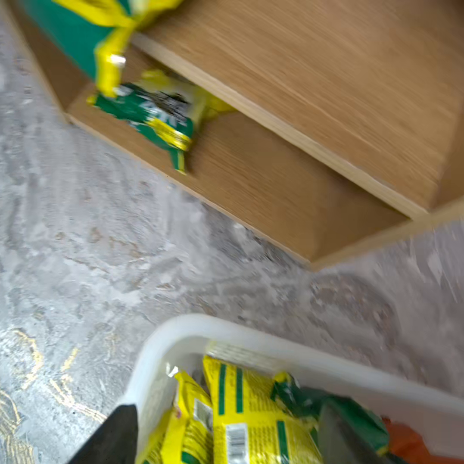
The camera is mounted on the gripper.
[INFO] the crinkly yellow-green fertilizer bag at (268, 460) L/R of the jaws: Right.
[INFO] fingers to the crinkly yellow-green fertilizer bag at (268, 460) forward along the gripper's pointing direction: 5.3 centimetres.
